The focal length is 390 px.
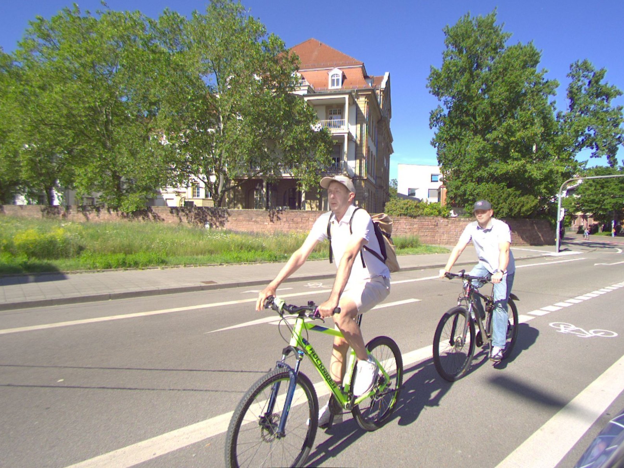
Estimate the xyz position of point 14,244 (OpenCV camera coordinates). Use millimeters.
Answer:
(-8192, 284, 10655)

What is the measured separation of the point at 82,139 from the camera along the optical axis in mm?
36936

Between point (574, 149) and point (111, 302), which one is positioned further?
point (574, 149)

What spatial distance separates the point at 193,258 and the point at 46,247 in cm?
411

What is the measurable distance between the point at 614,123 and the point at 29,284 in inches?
1442

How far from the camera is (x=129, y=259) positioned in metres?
11.2

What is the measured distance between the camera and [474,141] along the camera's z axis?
3270 centimetres

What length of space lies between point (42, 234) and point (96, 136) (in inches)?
996

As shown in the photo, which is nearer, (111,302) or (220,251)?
(111,302)

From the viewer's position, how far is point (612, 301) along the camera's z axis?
27.8ft

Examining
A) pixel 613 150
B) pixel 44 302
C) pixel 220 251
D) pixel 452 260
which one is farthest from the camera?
pixel 613 150

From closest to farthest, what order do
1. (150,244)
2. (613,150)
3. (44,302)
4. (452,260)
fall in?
(452,260)
(44,302)
(150,244)
(613,150)

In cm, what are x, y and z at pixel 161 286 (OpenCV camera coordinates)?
(-344, 116, 887)

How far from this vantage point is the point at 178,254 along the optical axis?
1352 centimetres

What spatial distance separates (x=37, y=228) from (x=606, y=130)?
119ft

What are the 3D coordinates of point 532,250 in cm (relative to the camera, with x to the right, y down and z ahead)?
(1552, 112, 2727)

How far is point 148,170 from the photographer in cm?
2824

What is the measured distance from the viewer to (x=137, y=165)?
91.3 ft

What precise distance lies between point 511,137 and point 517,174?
3.06 m

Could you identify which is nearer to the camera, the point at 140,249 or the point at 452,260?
the point at 452,260

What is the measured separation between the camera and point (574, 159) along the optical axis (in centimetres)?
3290

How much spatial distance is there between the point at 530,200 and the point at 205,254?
27534mm

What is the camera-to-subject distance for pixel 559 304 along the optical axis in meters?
8.12
